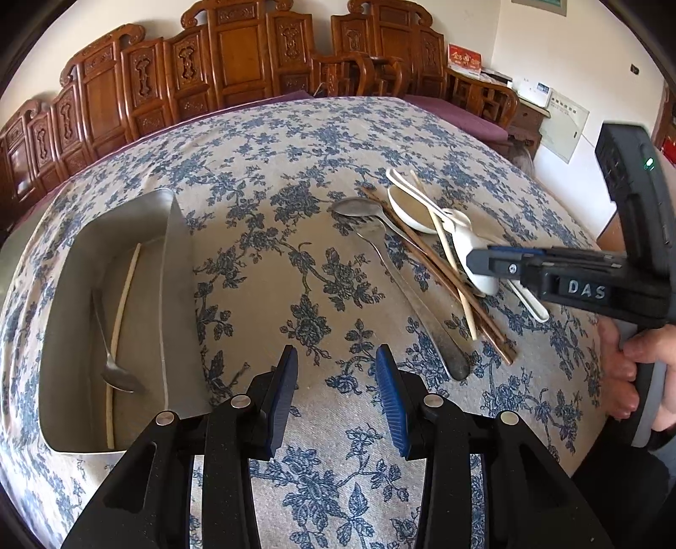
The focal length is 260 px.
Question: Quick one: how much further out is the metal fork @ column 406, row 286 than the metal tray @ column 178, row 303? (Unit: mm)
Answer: 54 mm more distance.

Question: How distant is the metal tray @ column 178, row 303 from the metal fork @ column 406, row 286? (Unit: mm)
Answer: Straight line: 160 mm.

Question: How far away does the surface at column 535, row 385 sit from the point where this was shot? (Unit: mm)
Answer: Close to 144 mm.

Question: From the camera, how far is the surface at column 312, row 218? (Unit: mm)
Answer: It's 235 mm away.

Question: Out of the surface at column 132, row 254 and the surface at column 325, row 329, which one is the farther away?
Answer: The surface at column 132, row 254 is further.

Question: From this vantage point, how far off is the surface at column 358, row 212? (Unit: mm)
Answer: It's 234 mm away.

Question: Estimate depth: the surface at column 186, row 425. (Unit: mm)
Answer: I'd estimate 69 mm.

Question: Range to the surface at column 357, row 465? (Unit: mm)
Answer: 120 mm or so.

